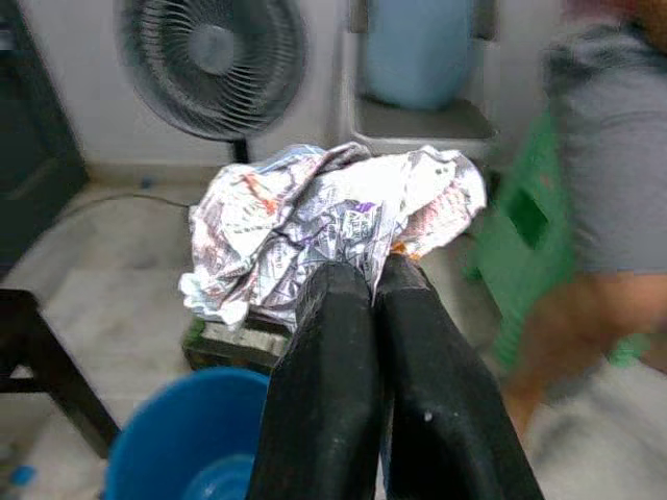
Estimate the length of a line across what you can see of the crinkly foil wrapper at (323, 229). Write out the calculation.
True size ≈ 8.2 cm
Endpoints: (193, 268), (483, 182)
Apparent size = √((483 − 193)² + (268 − 182)²) = 302 px
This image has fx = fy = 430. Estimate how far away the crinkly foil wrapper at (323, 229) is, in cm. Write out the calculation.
Depth = focal length × true size / apparent size = 430 × 8.2 / 302 = 11.7 cm
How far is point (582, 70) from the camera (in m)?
0.634
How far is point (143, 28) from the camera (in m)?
0.564
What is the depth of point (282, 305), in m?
0.117
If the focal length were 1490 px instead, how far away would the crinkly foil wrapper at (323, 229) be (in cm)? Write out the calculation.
Depth = focal length × true size / apparent size = 1490 × 8.2 / 302 = 40.5 cm
